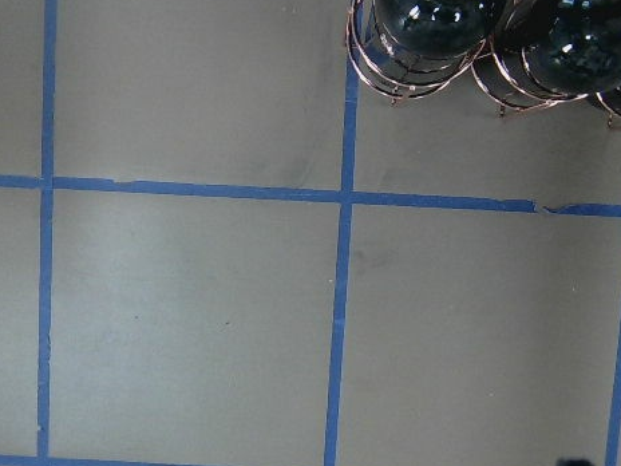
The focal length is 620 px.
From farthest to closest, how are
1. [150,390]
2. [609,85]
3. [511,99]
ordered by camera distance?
[150,390]
[511,99]
[609,85]

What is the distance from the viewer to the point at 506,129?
0.50 m

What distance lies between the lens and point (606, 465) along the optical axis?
0.52 meters

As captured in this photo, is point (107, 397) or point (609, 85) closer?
point (609, 85)

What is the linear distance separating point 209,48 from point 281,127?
8.4cm

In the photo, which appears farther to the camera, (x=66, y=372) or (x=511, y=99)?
(x=66, y=372)

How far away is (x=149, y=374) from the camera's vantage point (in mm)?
520

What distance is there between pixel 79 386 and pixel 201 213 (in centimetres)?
18.0

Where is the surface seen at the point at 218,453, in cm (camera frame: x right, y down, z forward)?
(-7.8, 18.7, 52.4)

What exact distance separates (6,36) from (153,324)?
25.9cm

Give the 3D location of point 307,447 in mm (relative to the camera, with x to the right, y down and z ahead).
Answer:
(-3, 182, 522)

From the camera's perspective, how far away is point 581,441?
0.52 meters

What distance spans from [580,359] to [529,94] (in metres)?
0.24

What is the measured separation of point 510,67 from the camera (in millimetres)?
393

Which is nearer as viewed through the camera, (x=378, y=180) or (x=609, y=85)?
(x=609, y=85)

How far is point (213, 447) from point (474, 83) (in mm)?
371

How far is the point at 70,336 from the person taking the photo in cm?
51.8

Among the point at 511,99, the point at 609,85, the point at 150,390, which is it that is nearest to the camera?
the point at 609,85

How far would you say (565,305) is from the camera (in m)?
0.51

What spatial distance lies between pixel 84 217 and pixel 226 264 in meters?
0.12

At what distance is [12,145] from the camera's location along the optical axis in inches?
19.93

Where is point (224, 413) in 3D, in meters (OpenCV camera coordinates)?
(-0.073, 0.152, 0.521)

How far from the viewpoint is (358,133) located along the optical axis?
0.50m
